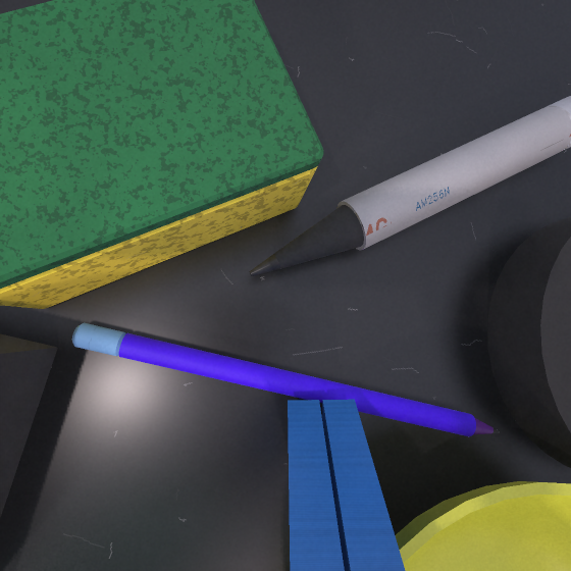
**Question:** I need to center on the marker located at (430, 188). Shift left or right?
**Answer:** Confirmed: right.

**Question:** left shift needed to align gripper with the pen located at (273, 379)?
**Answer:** yes

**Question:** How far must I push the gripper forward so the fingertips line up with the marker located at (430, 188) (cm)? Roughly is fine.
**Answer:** I'd say 3 centimetres.

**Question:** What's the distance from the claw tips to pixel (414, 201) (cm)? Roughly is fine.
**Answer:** approx 8 centimetres

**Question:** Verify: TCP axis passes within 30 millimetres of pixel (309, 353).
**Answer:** yes

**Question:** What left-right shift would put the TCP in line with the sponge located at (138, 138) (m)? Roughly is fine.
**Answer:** Close to 0.05 metres left.

